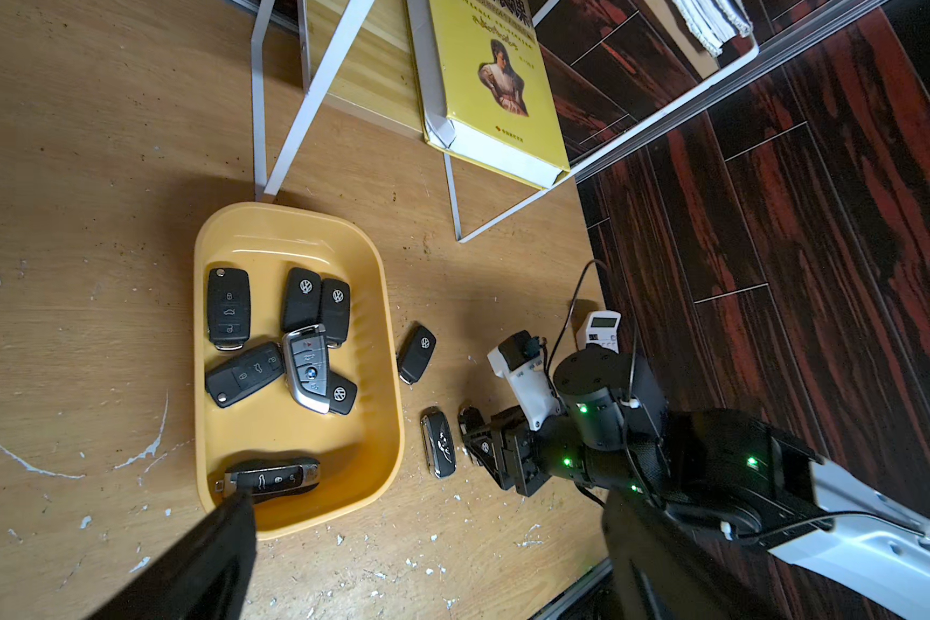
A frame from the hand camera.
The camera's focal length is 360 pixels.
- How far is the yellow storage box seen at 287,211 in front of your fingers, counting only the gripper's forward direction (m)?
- 0.270 meters more.
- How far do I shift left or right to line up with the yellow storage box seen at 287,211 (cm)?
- Should be 12.7 centimeters to the left.
